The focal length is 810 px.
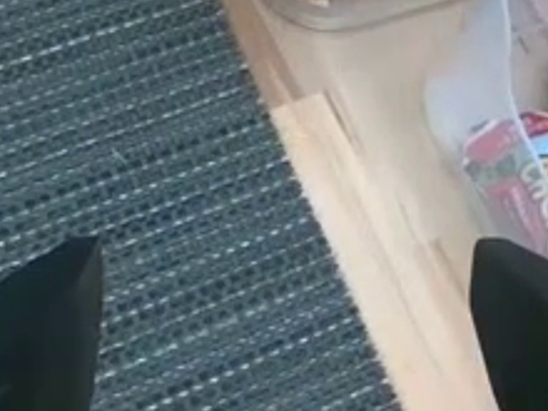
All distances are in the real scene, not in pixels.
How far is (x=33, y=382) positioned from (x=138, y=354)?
0.597 ft

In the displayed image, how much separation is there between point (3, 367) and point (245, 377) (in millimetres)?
196

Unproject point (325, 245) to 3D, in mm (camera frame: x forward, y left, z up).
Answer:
(277, -17, -13)

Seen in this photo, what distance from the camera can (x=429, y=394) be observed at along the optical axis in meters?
0.273

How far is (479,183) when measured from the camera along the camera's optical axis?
0.279 meters

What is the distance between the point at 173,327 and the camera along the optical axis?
0.859 feet

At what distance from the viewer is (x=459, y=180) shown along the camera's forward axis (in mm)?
291

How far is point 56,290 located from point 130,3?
21.5 centimetres

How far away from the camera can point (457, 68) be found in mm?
272

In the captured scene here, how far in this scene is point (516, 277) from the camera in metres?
0.097

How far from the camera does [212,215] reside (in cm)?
27.3

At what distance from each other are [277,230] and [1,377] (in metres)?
0.207

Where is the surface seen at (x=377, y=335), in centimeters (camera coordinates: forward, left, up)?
(27.4, -3.3, -4.2)

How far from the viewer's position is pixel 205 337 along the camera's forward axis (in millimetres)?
263

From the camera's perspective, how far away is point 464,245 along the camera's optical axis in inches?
11.33

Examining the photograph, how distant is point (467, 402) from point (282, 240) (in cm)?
7.9

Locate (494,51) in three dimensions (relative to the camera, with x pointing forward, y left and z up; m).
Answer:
(0.241, -0.065, 0.046)
